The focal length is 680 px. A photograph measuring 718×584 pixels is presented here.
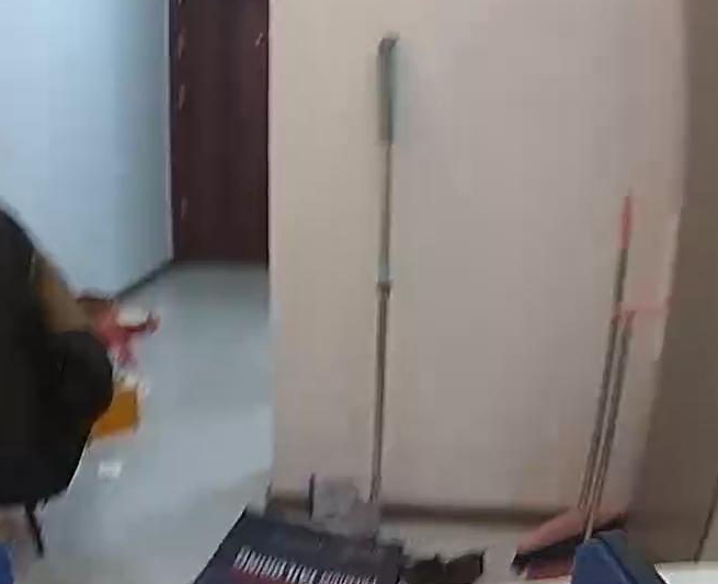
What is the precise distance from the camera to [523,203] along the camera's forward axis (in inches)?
57.76

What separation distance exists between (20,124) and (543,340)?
2203 mm

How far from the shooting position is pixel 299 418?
1.632 m

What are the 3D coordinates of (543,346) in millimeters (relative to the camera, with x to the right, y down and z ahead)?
(430, 123, 1527)

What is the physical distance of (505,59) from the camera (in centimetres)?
140.3

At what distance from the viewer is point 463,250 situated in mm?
1501

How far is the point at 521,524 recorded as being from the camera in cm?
163.1

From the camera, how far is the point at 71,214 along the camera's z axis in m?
2.983

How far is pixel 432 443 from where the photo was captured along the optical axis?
63.14 inches

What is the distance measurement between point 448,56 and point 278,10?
392 mm

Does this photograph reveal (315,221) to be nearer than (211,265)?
Yes

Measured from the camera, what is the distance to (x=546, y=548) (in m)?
1.413

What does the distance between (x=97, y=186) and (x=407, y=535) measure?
246.1cm

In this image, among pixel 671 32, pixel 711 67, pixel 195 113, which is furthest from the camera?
pixel 195 113

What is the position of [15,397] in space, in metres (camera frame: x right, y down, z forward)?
(-0.657, 0.197, 1.165)

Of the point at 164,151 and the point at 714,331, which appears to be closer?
the point at 714,331

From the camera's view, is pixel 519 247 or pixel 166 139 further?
pixel 166 139

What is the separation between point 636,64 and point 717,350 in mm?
650

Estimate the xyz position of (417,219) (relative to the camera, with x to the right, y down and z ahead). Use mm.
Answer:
(130, -162, 1498)

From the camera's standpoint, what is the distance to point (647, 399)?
5.039 feet

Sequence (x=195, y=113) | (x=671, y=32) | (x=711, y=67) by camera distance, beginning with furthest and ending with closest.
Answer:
(x=195, y=113)
(x=671, y=32)
(x=711, y=67)

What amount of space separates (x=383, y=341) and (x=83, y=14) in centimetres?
246.2

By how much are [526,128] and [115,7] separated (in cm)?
275.3
